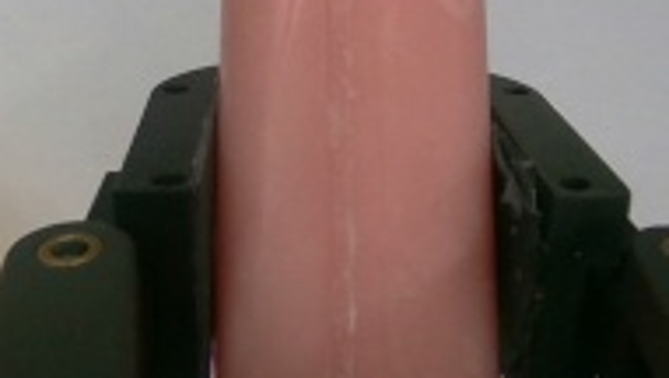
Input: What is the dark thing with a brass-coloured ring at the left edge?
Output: Part of the gripper
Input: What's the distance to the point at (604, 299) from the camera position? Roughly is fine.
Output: 84mm
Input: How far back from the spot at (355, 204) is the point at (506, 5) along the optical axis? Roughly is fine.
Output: 185mm
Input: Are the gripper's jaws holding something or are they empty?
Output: They have something between them.
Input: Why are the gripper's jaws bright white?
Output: They aren't; they're dark, almost black.
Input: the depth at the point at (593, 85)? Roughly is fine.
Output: 261mm
